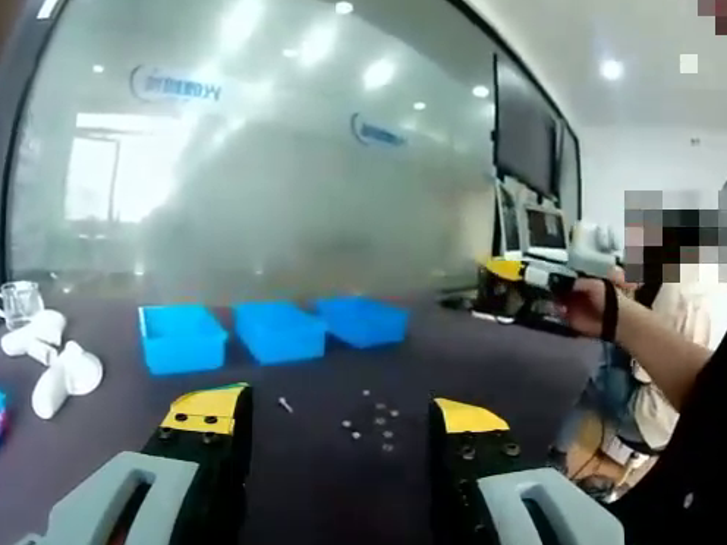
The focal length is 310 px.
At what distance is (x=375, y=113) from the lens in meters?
0.918

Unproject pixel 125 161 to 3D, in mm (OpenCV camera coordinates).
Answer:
(-533, -249, 514)

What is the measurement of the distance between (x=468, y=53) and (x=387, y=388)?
1555 mm

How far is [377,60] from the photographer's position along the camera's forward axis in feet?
2.929

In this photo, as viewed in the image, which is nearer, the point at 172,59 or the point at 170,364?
the point at 170,364

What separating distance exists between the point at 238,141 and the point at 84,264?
0.482 meters

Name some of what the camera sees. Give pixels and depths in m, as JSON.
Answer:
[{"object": "dark matte desk", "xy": [349, 492], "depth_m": 0.215}]

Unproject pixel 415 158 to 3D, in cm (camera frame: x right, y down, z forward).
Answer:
(18.9, -40.2, 104.4)

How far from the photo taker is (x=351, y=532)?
0.555ft

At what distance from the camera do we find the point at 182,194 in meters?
0.613

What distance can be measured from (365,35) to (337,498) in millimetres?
1197

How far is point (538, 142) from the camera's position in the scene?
0.968m

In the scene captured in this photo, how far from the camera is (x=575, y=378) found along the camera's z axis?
437mm

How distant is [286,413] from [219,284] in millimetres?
462

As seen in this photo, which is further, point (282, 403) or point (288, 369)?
point (288, 369)

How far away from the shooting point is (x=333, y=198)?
33.97 inches

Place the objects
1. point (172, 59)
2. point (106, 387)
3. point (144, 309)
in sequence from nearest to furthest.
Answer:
point (106, 387), point (144, 309), point (172, 59)

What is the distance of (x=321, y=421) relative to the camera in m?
0.332
